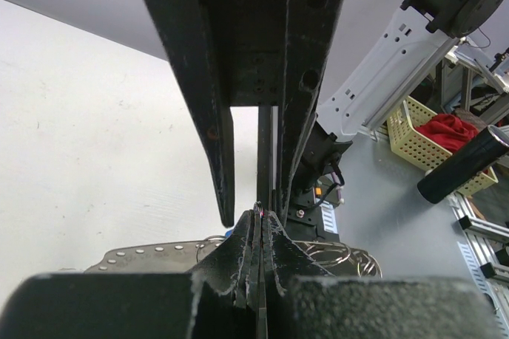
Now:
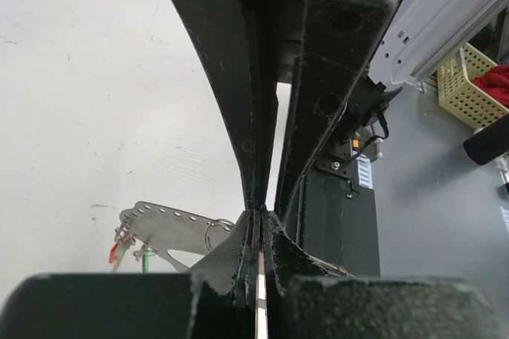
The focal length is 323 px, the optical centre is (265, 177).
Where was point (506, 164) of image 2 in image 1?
[457, 201]
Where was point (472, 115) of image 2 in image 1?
[421, 159]
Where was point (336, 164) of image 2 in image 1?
[301, 212]
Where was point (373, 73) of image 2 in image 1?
[324, 123]
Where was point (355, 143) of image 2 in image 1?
[318, 191]
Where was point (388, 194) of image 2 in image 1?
[353, 237]
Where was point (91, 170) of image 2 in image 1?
[58, 234]
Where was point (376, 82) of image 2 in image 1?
[328, 132]
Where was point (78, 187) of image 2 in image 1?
[44, 252]
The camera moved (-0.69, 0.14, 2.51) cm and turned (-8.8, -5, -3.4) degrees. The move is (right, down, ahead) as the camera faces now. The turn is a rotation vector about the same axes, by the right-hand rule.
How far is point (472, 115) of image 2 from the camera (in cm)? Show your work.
Match in image 1: (421, 159)
Lens distortion: small
Without the rotation = (421, 159) rotated by (8.8, 5, 3.4) degrees = (463, 117)
Parallax in x = 463 − 472 = -9 px, too small to triangulate
Depth ≈ 76.3 cm
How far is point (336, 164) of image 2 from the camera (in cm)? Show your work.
Match in image 1: (301, 212)
Lens distortion: small
Without the rotation = (301, 212) rotated by (8.8, 5, 3.4) degrees = (329, 165)
Parallax in x = 329 − 336 = -7 px, too small to triangulate
Depth ≈ 53.2 cm
